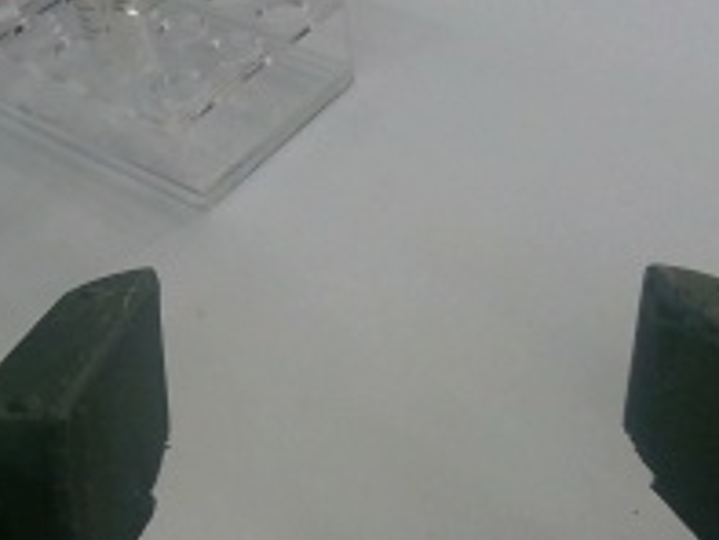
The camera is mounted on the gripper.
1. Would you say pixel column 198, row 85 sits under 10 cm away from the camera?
no
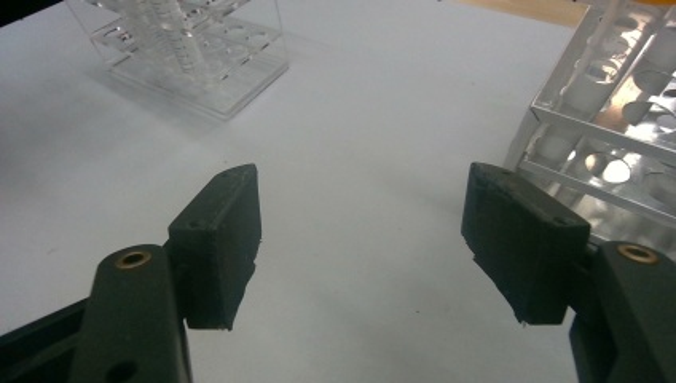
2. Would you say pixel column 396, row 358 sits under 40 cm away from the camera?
yes
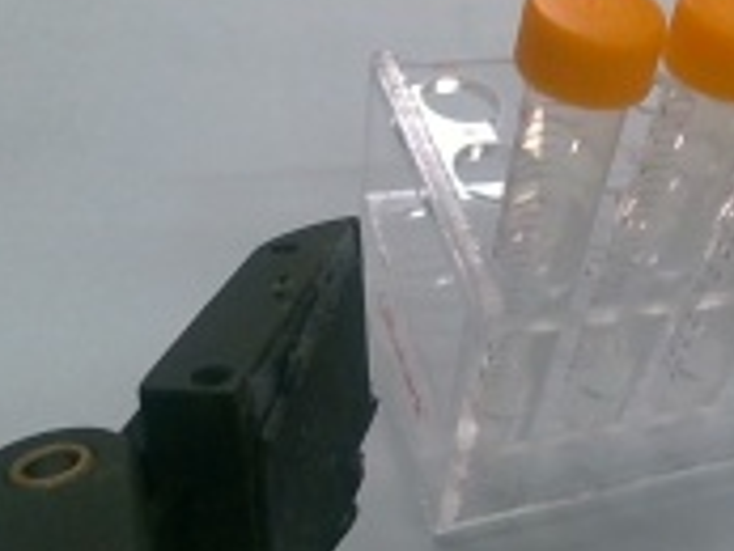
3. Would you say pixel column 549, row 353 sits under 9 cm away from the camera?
no
